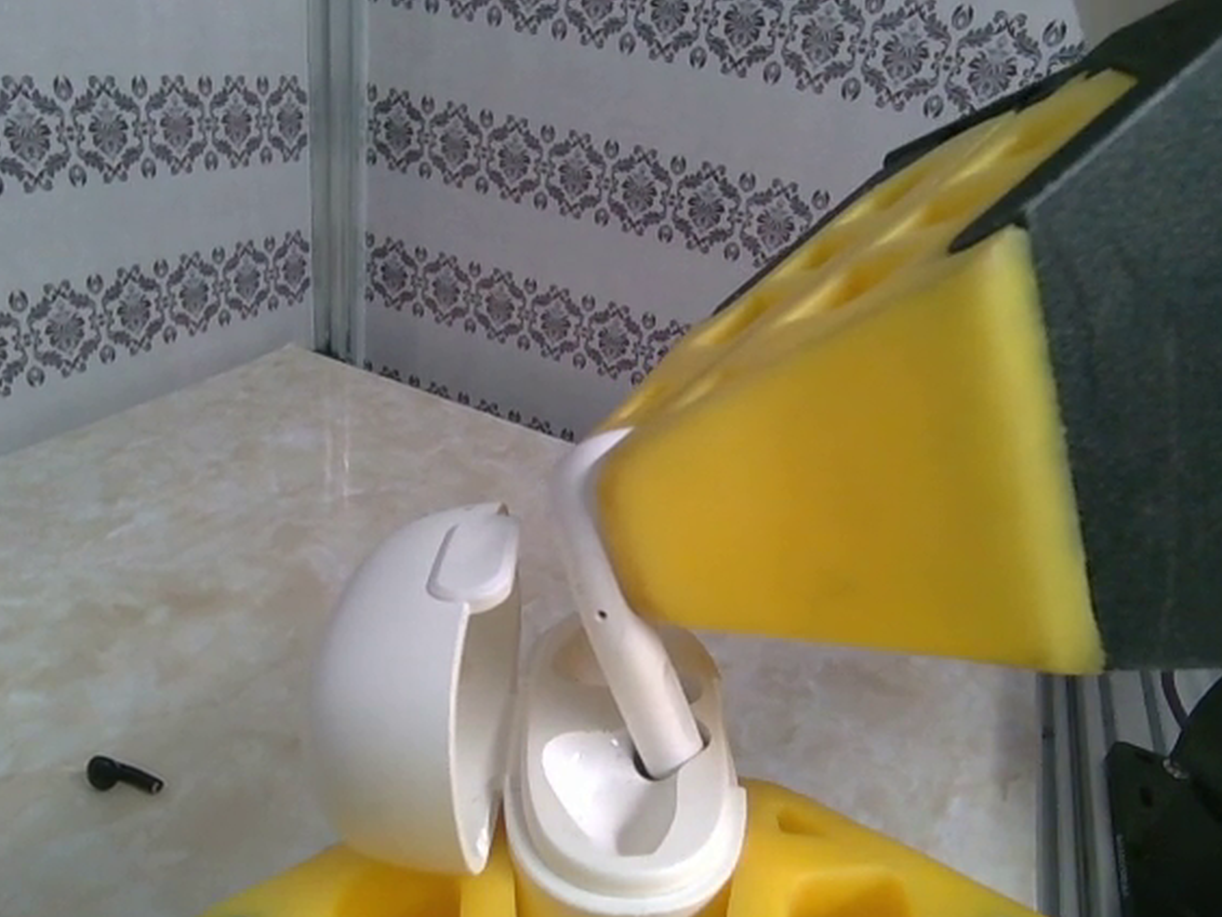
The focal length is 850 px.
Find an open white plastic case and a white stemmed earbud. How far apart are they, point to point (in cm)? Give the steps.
Open white plastic case: at (608, 874), depth ~ 7.2 cm
White stemmed earbud: at (621, 649), depth ~ 7.5 cm
Gap across the image ~ 1.9 cm
Depth gap = 7.5 - 7.2 = 0.3 cm
Distance = sqrt(gap across the image**2 + depth gap**2) = sqrt(1.9**2 + 0.3**2) = 1.9 cm
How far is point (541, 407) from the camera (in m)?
0.84
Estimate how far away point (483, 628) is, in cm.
8.0
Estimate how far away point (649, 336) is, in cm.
75.8
